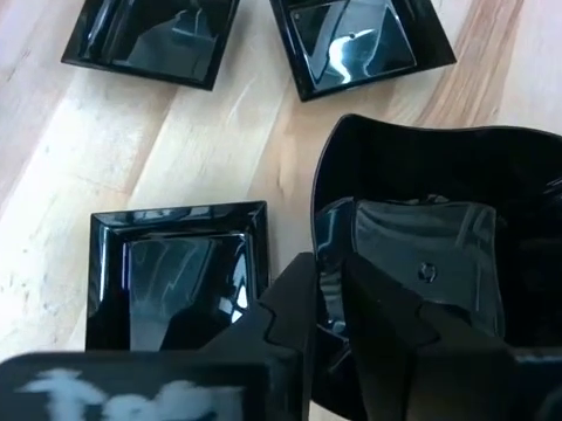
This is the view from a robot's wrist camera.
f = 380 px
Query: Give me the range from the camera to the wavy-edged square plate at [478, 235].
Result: about 0.134 meters
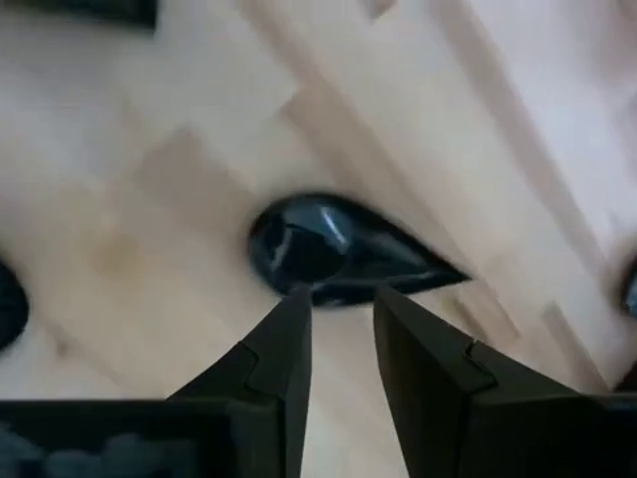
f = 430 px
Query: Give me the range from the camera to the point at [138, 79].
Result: about 0.155 meters
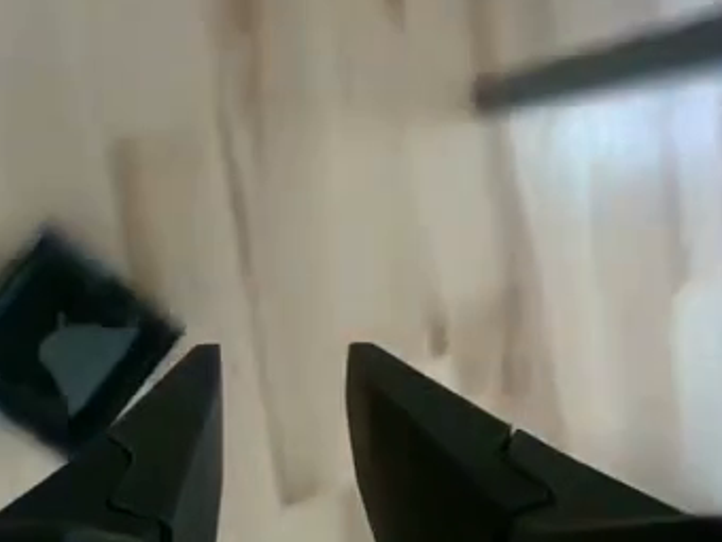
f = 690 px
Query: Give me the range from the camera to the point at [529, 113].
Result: about 0.327 meters
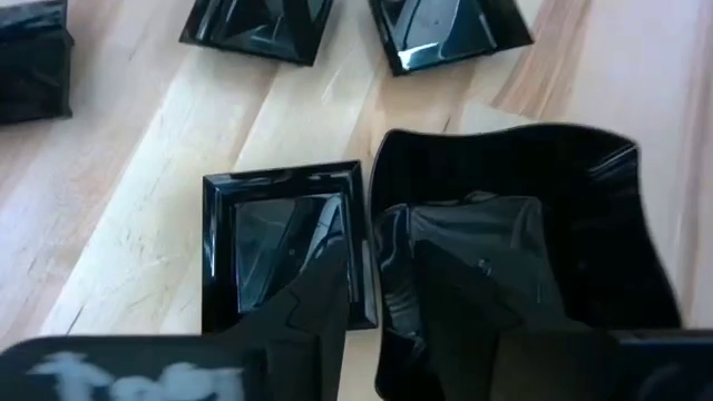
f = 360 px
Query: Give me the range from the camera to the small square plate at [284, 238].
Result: about 0.144 meters
